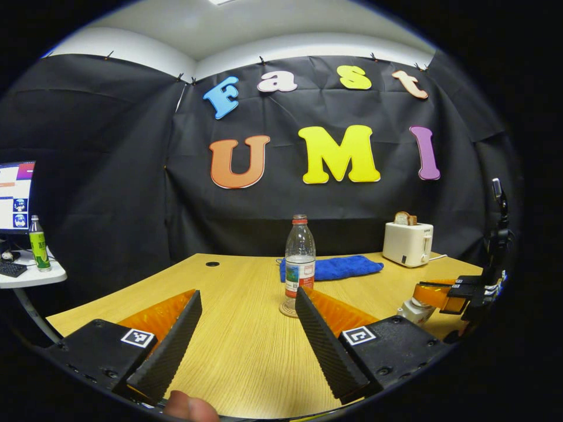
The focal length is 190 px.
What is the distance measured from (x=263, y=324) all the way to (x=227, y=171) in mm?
726

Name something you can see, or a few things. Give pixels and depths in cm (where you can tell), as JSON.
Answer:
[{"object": "white teapot", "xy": [409, 312]}, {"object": "green bottle", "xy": [36, 243]}, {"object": "round coaster", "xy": [287, 309], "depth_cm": 32.7}, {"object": "water bottle", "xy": [300, 258]}, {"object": "monitor", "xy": [3, 199]}]

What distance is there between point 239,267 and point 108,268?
0.586 m

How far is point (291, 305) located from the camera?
33.3 cm

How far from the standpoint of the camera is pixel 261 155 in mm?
802

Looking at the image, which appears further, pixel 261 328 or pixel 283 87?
pixel 283 87

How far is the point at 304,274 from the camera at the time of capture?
13.02 inches

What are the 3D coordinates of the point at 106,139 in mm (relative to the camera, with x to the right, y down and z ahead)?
(-776, -395, 512)

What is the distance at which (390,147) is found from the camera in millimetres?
716

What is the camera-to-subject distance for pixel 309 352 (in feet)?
0.653

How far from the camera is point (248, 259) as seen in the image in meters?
0.696

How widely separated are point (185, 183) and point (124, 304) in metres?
0.705

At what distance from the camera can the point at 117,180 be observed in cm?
57.9

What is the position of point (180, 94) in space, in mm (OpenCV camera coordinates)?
(-657, -945, 929)

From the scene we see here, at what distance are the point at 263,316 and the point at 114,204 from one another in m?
0.771

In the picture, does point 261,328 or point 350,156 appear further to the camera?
point 350,156

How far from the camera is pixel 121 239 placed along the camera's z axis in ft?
1.900
